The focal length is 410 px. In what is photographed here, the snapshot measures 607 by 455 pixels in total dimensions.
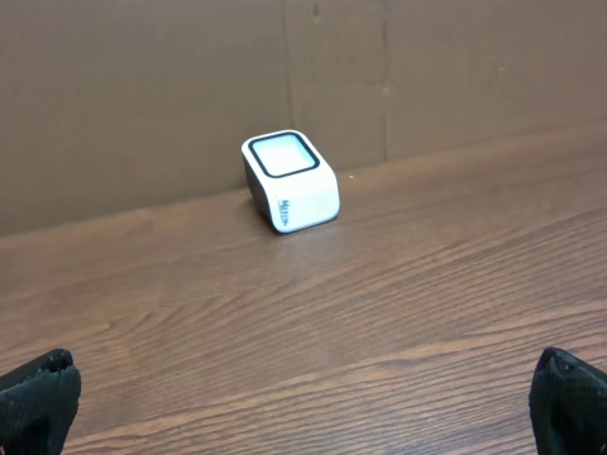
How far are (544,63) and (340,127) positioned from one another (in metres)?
0.347

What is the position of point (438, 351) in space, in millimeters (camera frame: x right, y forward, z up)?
(102, 319, -95)

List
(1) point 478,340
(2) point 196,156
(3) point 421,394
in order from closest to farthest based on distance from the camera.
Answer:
(3) point 421,394
(1) point 478,340
(2) point 196,156

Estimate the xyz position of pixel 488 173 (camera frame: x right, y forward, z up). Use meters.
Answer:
(0.259, 0.590, 0.075)

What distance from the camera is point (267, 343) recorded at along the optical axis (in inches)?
13.44

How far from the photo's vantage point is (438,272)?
405 millimetres

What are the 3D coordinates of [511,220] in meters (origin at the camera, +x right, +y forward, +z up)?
(0.234, 0.476, 0.008)

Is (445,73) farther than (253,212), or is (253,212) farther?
(445,73)

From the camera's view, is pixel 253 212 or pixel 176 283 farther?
pixel 253 212

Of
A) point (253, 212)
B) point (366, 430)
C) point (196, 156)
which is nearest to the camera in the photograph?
point (366, 430)

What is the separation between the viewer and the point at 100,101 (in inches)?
20.96

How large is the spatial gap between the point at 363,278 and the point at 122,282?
10.16 inches

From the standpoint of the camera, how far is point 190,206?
1.936 ft

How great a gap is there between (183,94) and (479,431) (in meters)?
0.507

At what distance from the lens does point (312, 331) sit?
1.141 feet

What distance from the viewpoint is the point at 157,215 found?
1.887 feet

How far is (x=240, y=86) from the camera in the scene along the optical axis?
0.568m

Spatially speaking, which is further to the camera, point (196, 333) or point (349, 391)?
point (196, 333)

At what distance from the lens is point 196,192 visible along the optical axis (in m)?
0.625

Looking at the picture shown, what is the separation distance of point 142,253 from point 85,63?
25.6cm

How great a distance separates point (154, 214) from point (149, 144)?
100 millimetres

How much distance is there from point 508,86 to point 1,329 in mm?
763

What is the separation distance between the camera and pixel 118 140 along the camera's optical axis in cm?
56.1
